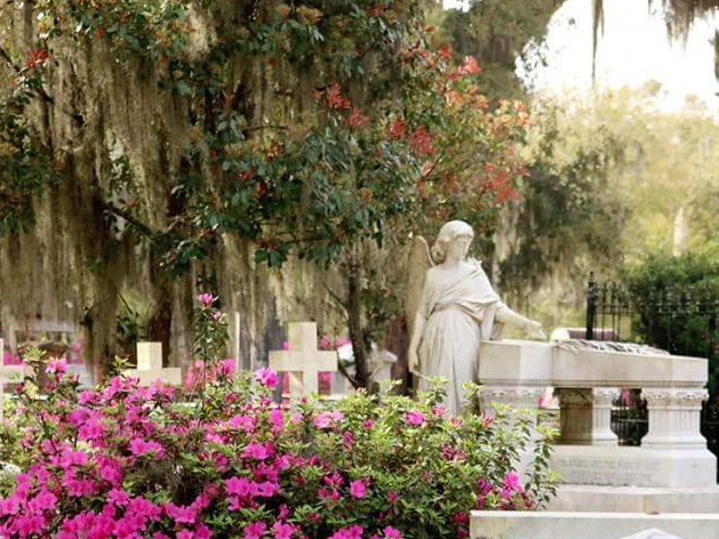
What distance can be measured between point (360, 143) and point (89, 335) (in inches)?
117

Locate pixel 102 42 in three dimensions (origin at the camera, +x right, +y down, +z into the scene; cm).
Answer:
(-199, -176, 1196)

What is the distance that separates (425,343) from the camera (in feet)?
37.3

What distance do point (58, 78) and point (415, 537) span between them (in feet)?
22.7

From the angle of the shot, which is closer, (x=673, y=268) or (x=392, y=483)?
(x=392, y=483)

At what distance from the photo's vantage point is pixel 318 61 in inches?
517

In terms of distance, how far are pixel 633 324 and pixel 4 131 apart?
32.0ft

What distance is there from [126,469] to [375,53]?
25.1 feet

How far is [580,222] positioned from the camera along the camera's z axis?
22599mm

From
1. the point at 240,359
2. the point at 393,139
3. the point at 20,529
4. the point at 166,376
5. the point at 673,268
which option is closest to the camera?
the point at 20,529

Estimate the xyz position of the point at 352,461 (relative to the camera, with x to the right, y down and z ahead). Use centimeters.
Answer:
(-3, 87, 696)

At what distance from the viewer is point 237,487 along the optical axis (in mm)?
6404

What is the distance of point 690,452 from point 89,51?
5585mm

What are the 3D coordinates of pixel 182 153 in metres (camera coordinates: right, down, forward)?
(-1.45, -0.95, 12.67)

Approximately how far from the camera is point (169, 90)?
1242 centimetres

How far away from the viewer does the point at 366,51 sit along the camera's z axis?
44.3ft

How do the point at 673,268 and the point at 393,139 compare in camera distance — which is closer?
the point at 393,139

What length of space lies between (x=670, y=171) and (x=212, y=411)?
42.1 meters

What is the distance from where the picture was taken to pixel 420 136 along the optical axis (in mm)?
14665

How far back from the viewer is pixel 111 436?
6605 mm

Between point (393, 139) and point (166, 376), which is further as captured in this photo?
point (393, 139)

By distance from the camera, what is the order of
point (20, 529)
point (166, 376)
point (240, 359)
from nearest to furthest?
point (20, 529) < point (166, 376) < point (240, 359)

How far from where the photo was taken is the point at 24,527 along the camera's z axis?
6309 millimetres
